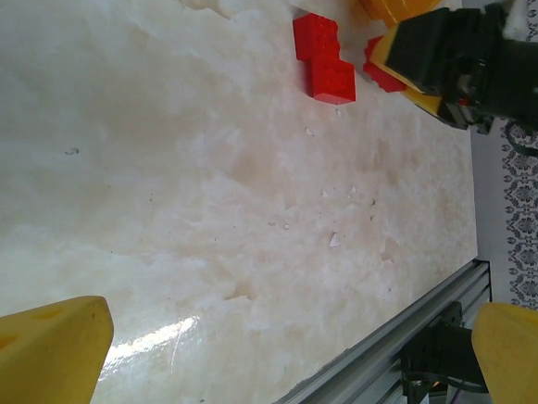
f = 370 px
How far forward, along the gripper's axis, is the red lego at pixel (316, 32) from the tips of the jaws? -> 9.4 in
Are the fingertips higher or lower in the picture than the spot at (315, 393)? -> Higher
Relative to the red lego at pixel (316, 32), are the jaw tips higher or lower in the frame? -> Lower
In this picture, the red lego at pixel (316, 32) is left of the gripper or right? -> Right
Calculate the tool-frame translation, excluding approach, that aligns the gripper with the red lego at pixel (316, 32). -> 0.7 in to the right, 2.1 in up
